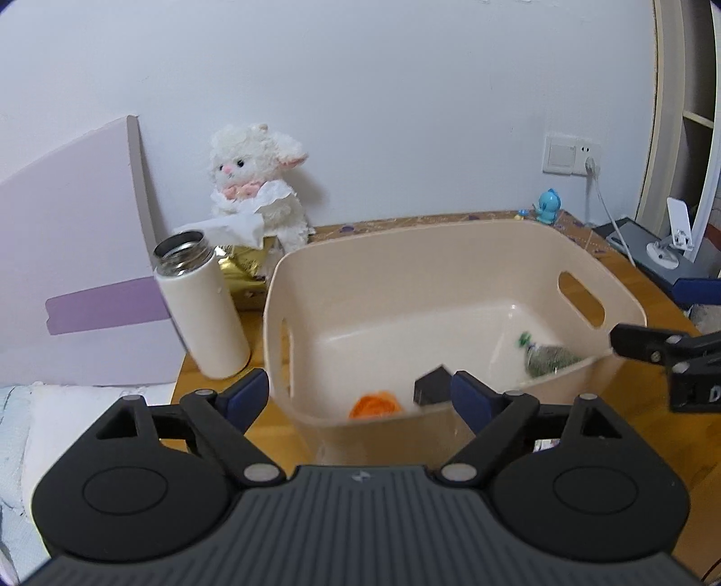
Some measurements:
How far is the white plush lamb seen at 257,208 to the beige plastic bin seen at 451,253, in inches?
Around 10.5 inches.
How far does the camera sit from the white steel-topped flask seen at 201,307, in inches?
Around 11.1 inches.
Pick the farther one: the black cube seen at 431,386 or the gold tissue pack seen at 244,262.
The gold tissue pack.
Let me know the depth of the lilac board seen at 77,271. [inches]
Around 19.1 inches.
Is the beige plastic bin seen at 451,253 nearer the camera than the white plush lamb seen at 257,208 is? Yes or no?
Yes.
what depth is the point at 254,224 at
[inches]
Around 16.4 inches.
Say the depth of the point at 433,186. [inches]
Around 24.0 inches.
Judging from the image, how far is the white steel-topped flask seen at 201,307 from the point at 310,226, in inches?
Around 14.7 inches.
